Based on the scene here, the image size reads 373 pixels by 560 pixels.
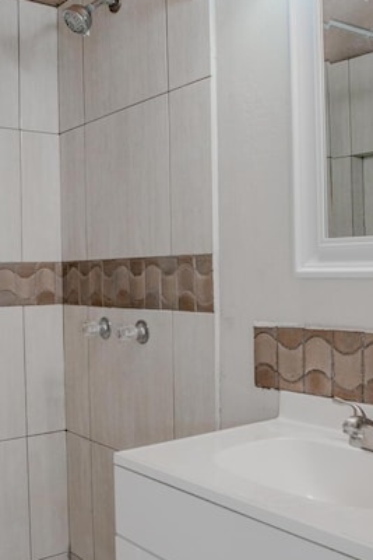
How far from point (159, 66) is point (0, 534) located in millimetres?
1652

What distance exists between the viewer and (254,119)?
1722 millimetres

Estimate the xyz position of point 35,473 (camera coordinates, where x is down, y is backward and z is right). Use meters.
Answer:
(0.71, -2.41, -0.55)

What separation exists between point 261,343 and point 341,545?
0.79 metres

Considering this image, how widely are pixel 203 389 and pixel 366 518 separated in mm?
894

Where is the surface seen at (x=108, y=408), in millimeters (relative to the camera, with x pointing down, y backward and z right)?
(433, -2255, -267)

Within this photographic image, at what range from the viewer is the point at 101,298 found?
228cm

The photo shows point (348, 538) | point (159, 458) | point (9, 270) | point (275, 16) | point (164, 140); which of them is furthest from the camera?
point (9, 270)

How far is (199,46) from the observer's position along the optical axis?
1.87 meters

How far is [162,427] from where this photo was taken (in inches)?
79.7

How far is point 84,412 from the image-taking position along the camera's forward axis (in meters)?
2.38

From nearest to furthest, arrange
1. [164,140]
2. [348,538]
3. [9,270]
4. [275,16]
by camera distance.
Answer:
[348,538], [275,16], [164,140], [9,270]

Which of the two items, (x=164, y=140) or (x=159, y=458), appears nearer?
(x=159, y=458)

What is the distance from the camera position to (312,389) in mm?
1587

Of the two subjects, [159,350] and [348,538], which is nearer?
[348,538]

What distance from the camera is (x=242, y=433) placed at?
1.56 m

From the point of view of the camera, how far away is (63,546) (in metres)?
2.49

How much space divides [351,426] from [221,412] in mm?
482

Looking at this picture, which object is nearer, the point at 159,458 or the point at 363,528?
the point at 363,528

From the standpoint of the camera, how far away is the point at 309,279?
1592mm

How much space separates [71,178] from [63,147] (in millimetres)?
131

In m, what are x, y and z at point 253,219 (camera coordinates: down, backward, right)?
(-0.15, -1.74, 0.16)

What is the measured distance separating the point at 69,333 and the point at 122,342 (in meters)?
0.37
